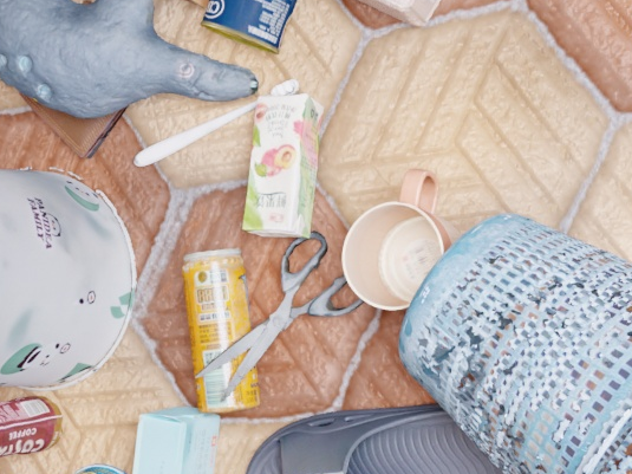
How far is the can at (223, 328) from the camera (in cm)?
99.0
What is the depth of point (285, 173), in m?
0.940
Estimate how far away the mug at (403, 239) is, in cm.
88.9
